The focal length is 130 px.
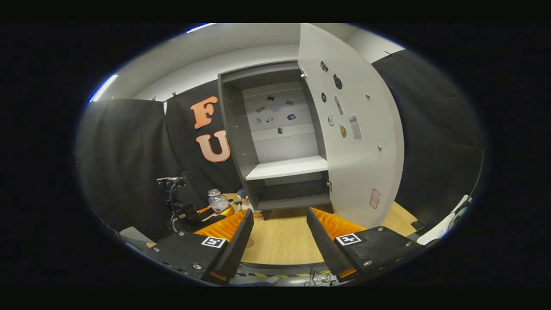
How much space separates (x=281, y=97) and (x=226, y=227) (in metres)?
0.832

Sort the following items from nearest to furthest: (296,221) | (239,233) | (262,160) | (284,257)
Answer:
(239,233) < (284,257) < (296,221) < (262,160)

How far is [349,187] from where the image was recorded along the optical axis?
0.327m

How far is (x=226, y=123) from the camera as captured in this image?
1.551ft

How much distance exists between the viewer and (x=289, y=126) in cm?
78.0

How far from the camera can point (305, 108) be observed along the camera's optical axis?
0.740 meters

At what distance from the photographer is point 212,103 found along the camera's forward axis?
2.424ft

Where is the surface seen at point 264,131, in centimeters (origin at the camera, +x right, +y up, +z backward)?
(-6.8, 24.0, -79.2)

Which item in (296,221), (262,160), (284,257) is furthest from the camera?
(262,160)

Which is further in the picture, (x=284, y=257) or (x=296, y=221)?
(x=296, y=221)

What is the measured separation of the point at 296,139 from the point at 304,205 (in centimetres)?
45.8

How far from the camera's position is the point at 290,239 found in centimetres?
47.3

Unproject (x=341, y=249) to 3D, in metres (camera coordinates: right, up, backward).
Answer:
(0.042, -0.062, -0.056)

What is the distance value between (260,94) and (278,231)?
895 millimetres

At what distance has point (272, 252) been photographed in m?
0.414

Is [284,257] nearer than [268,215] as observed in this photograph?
Yes

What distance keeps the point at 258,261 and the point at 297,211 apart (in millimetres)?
381

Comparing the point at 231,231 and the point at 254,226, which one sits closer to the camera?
the point at 231,231

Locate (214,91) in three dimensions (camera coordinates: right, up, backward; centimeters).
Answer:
(-44.5, 61.2, -70.3)

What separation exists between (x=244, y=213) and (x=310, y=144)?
0.754 m

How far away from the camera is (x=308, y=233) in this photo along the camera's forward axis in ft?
1.617

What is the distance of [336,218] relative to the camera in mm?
108

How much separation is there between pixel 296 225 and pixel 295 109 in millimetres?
752
